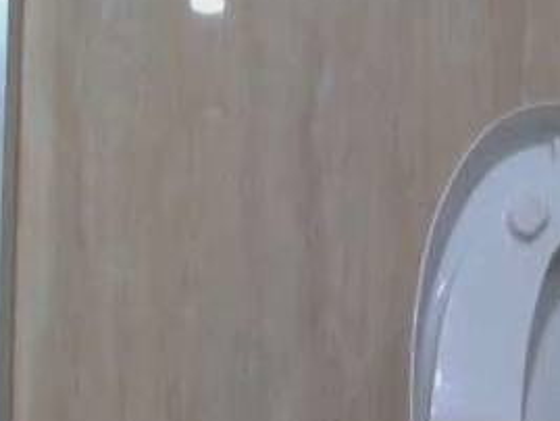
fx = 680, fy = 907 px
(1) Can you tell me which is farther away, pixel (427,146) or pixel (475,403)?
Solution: pixel (427,146)
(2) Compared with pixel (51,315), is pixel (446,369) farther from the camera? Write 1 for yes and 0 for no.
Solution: 0
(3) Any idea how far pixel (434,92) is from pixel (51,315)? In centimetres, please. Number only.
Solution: 50.5
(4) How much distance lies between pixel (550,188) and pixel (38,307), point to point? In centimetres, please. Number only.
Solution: 55.2
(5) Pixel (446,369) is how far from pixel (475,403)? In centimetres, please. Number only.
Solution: 3.1
